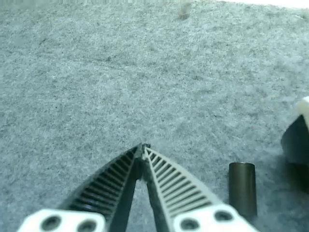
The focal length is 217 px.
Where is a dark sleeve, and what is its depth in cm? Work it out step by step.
Position in the image: (242, 188)
Endpoints: (229, 192), (256, 191)
Size in the image = √((256 - 229)² + (192 - 191)²) = 27 px
Physical size ≈ 1.8 cm
Depth = focal length × physical size / size in the image = 217 × 1.8 / 27 = 14.5 cm
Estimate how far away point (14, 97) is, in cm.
22.4
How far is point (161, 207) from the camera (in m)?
0.082
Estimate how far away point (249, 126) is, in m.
0.178
